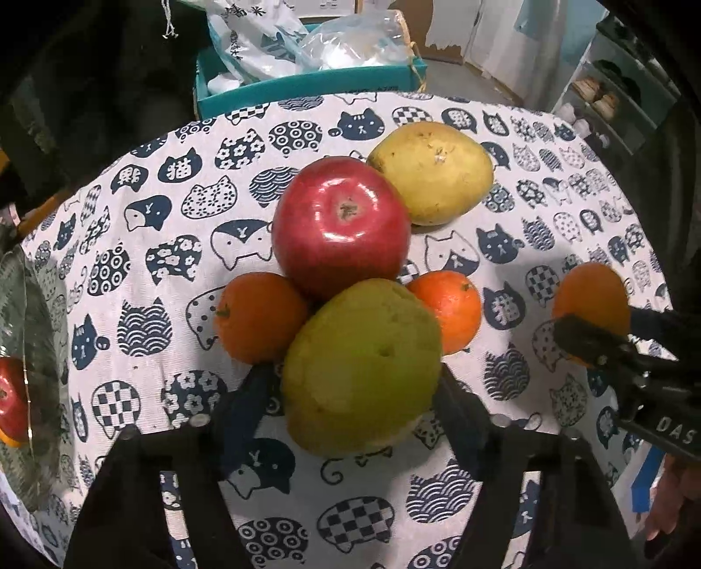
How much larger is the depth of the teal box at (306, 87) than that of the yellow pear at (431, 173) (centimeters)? The teal box at (306, 87) is 14.9 cm farther back.
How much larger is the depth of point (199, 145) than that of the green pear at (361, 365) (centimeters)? Point (199, 145) is 8.8 cm farther back.
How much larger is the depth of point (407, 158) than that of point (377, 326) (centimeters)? Point (407, 158) is 4.5 cm farther back.
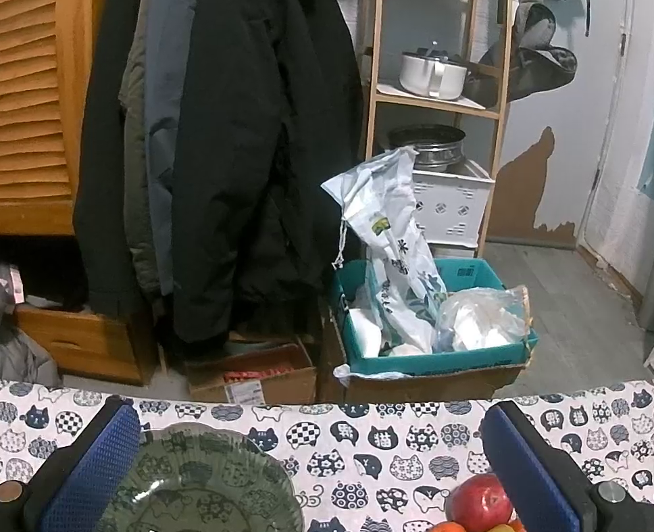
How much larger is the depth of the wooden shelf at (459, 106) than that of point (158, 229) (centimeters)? The wooden shelf at (459, 106) is 19.0 cm farther back.
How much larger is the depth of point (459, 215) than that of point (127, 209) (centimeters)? Point (459, 215) is 26.5 cm farther back.
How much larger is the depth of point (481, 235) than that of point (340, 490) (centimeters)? Point (481, 235) is 51.7 cm farther back.
